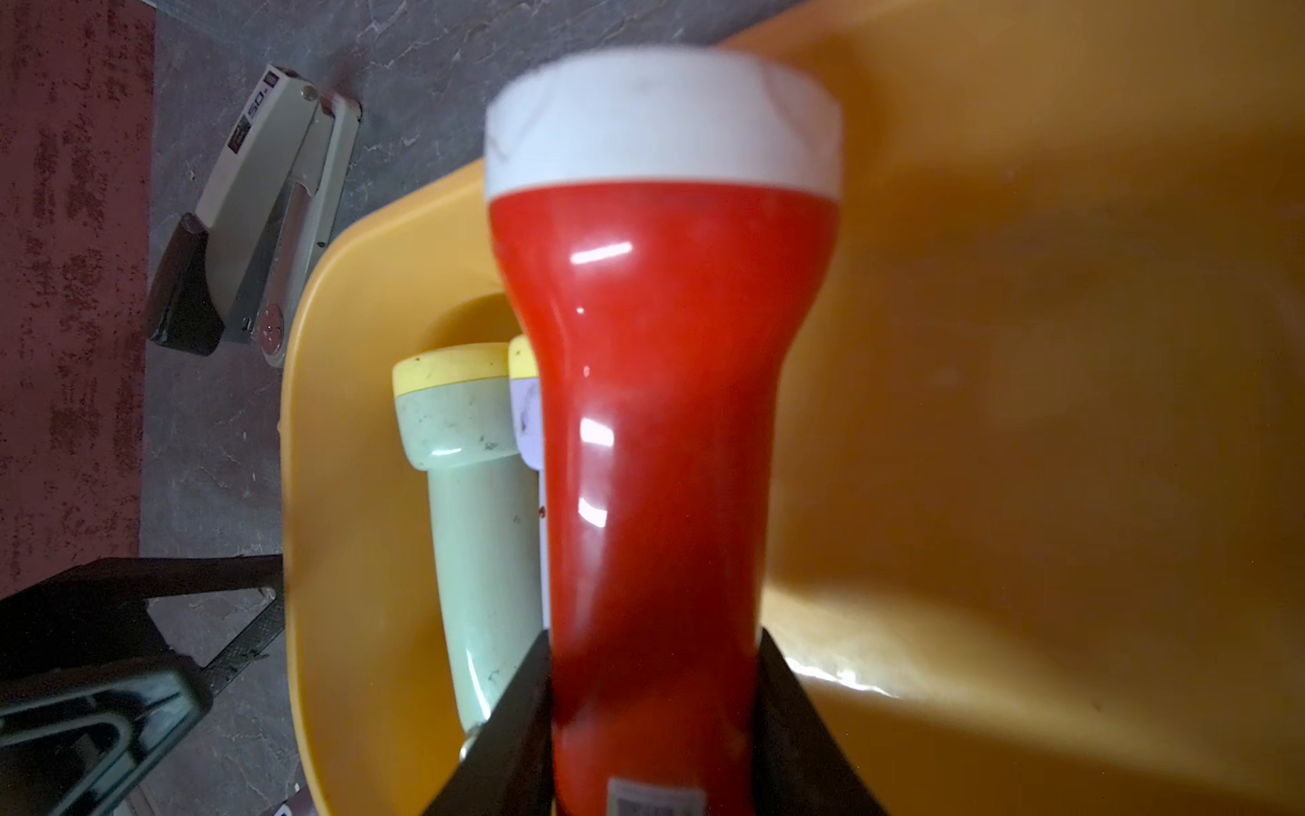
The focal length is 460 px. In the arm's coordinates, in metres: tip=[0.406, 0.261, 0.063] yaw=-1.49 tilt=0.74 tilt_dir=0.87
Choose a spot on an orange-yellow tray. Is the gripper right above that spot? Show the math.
Orange-yellow tray: at (1035, 613)
Going straight down, the gripper lands at: (647, 660)
Gap right in the image ≈ 0.069 m
Gap up in the image ≈ 0.008 m
Image right, in the arm's axes = (cos(yaw), sin(yaw)) = (cos(-1.49), sin(-1.49)) = (0.081, -0.997)
Image up, in the arm's axes = (-sin(yaw), cos(yaw)) = (0.997, 0.081)
Move = gap right · image right + gap up · image up = 0.069 · (0.081, -0.997) + 0.008 · (0.997, 0.081) = (0.014, -0.068) m
New position = tip + move = (0.406, 0.261) + (0.014, -0.068) = (0.420, 0.193) m
Length of the move = √(0.014² + (-0.068)²) = 0.069 m
Lined up (within 0.02 m)? 0.069 ≥ 0.02, so no
